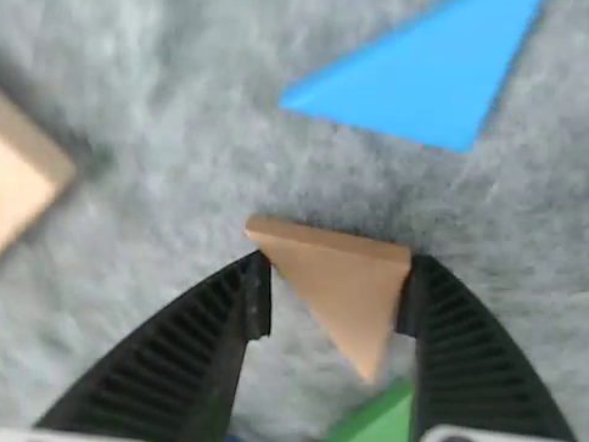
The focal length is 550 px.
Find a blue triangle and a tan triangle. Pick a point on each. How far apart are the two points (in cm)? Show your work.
Blue triangle: pixel (424, 85), depth ≈ 9.2 cm
Tan triangle: pixel (348, 277), depth ≈ 11.2 cm
Offset across the image ≈ 3.7 cm
Depth offset = 11.2 − 9.2 = 2.0 cm
Distance = √(offset across the image² + depth offset²) = √(3.7² + 2.0²) = 4.2 cm
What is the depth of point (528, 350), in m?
0.13
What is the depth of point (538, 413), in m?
0.08
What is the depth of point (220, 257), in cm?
12.6
